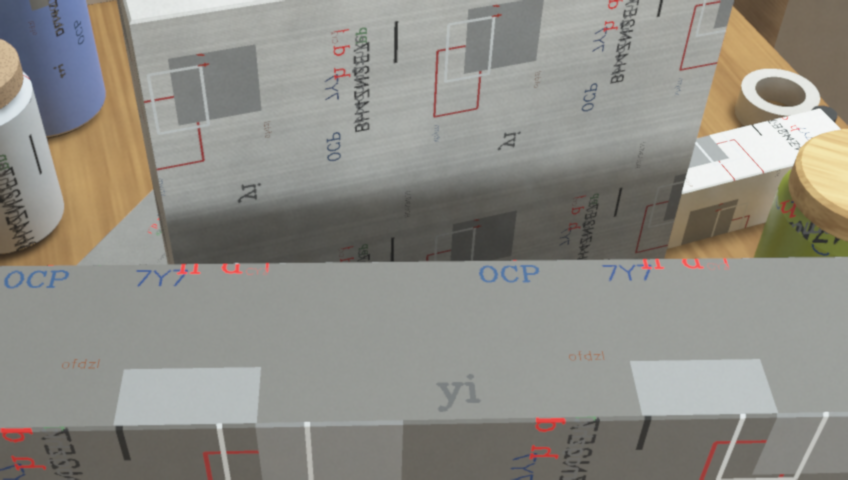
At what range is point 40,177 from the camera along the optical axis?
22.61 inches

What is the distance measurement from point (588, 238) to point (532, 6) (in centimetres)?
11.5

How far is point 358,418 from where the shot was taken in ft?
0.886

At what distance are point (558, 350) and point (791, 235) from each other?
0.205m

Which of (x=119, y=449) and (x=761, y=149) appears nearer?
(x=119, y=449)

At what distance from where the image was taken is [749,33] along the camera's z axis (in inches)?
30.28

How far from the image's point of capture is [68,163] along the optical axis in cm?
64.8

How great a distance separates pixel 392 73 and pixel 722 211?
1.086 feet

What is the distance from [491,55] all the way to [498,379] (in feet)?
0.357

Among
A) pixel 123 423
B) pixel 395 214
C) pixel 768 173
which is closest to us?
pixel 123 423

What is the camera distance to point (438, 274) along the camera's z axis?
30.6cm

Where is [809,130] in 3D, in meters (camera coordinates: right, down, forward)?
(0.221, -0.063, 0.623)

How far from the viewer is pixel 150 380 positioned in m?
0.276

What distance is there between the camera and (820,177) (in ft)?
1.454

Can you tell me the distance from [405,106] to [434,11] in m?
0.034

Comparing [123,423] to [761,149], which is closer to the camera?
[123,423]

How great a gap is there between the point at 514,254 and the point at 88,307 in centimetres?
16.9

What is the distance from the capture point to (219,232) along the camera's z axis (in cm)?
35.0

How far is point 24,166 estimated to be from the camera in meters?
0.560

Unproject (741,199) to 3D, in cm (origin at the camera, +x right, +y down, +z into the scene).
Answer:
(17.7, -2.3, 60.6)

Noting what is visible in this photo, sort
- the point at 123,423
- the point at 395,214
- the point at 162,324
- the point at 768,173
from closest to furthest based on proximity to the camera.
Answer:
the point at 123,423
the point at 162,324
the point at 395,214
the point at 768,173

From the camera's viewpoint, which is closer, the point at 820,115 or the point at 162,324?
the point at 162,324

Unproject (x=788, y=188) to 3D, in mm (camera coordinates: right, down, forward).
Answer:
(155, -22, 463)
